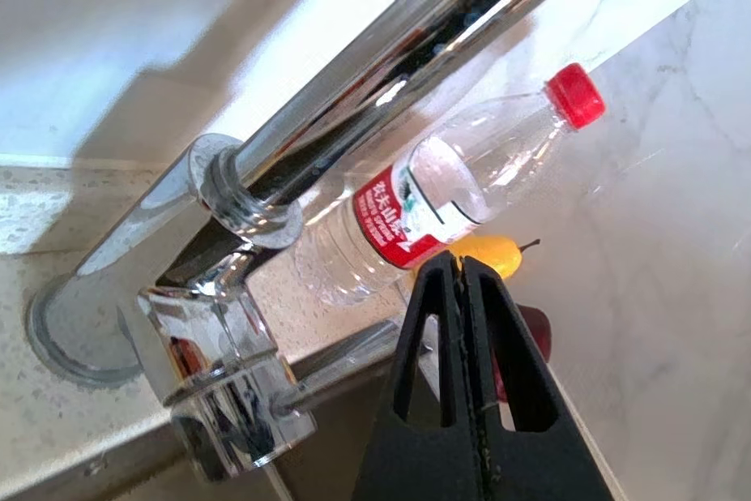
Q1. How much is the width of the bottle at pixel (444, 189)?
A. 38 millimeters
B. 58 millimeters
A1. B

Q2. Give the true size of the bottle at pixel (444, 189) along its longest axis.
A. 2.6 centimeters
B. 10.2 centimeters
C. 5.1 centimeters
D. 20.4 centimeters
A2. D

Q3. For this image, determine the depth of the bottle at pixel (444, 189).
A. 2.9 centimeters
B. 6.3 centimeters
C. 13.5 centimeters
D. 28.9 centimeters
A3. D

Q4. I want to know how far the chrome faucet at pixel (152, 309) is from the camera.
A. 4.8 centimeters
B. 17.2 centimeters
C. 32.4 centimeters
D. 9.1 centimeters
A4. B

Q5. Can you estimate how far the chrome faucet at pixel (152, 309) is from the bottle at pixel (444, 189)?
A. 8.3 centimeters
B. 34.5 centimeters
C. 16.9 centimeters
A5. C

